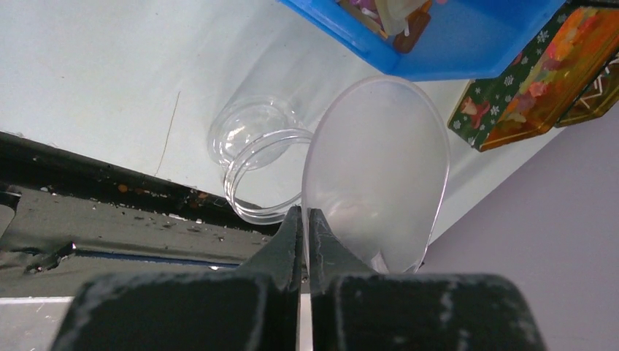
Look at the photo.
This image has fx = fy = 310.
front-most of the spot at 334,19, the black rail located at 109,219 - the spot at 334,19
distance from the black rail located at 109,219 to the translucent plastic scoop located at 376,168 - 22 centimeters
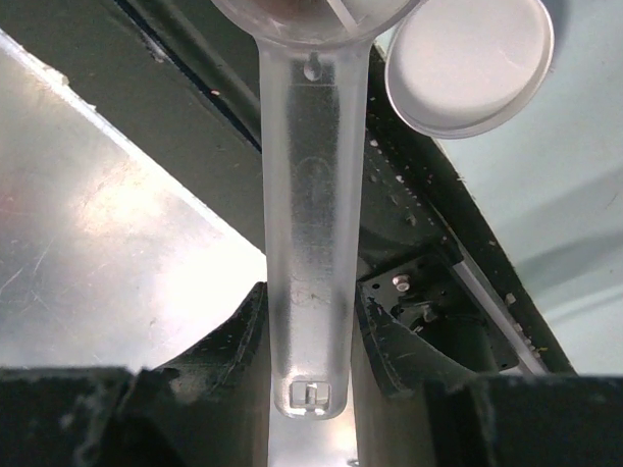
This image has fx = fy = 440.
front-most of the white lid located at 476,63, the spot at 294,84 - the spot at 294,84
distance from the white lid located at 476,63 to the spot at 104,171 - 23 centimeters
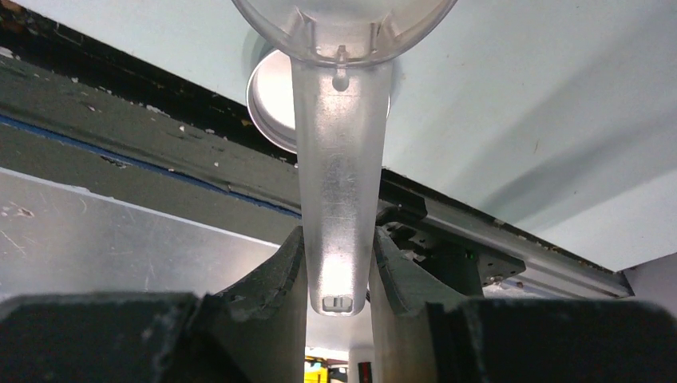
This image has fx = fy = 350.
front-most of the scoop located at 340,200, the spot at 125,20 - the scoop located at 340,200
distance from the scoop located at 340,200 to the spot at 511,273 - 37 centimeters
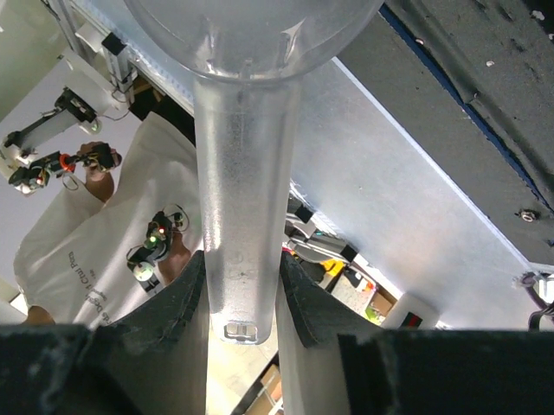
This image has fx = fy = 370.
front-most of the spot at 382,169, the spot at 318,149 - the spot at 382,169
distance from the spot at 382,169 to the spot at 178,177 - 68 centimeters
